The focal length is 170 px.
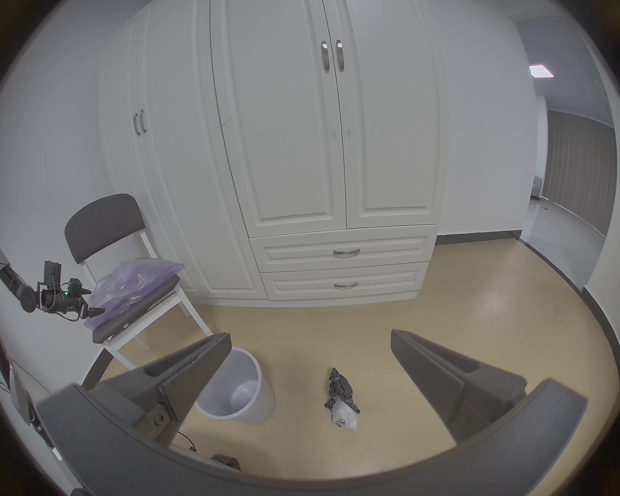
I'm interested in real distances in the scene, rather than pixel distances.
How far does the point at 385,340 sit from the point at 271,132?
931 millimetres

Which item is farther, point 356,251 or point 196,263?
point 196,263

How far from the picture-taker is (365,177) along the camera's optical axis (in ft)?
1.81

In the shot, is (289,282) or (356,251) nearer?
(356,251)

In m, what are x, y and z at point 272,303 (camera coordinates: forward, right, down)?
(0.902, -0.201, 0.303)

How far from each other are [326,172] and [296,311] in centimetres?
69.6

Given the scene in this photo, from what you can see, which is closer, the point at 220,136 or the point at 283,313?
the point at 220,136

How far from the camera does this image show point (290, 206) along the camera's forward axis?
619mm

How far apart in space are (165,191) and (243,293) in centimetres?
62.5

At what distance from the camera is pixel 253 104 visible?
0.44 m

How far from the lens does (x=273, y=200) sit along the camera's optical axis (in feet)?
2.00

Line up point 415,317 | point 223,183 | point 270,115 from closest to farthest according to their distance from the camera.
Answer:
point 270,115 < point 223,183 < point 415,317

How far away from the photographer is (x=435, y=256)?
114.4 centimetres

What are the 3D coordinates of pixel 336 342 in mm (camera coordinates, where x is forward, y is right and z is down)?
(705, 119, 422)

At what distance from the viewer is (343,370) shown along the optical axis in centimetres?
58.9

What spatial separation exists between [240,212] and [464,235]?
176.3cm

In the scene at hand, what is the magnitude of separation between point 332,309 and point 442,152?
2.806 feet

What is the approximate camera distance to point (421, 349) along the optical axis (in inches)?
2.56

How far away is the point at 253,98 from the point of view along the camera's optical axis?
0.43 meters

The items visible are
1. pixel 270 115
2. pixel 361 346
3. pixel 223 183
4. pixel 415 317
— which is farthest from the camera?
pixel 415 317

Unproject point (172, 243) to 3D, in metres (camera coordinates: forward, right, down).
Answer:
(0.730, -0.699, -0.024)

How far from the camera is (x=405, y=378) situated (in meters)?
0.51

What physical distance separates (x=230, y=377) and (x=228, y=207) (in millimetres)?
648
